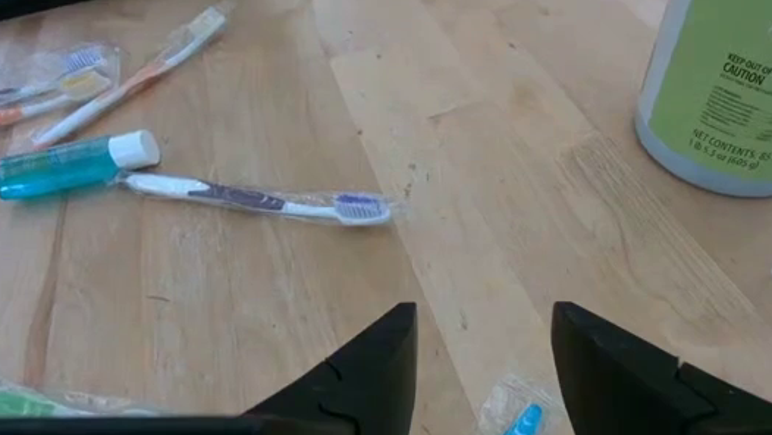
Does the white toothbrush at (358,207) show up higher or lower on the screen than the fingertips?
Higher.

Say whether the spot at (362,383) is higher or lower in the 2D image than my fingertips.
Lower.

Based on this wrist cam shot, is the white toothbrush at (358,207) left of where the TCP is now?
Yes.

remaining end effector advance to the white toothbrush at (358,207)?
About 148 millimeters.

